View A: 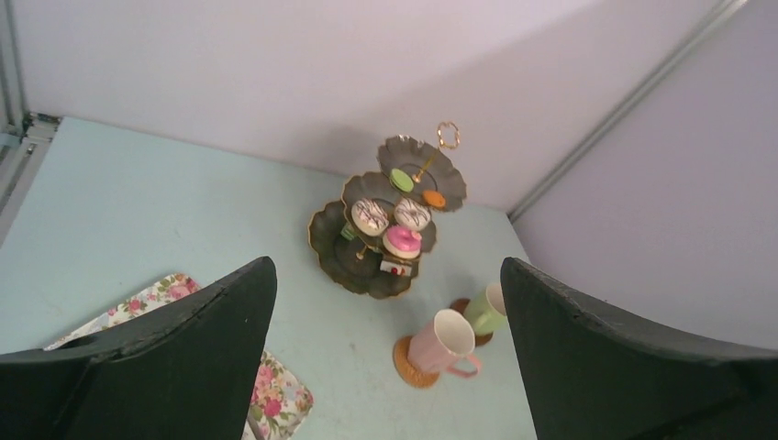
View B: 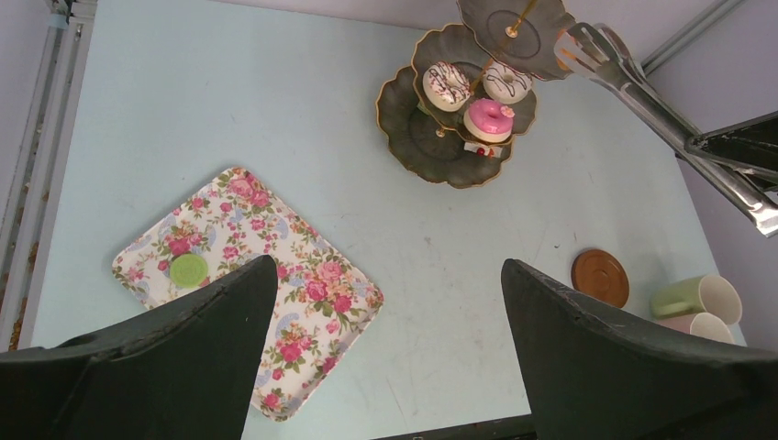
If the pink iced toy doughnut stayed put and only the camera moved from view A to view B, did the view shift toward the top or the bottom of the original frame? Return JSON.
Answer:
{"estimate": "the bottom"}
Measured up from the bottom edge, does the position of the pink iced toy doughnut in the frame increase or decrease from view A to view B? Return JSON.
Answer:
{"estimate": "increase"}
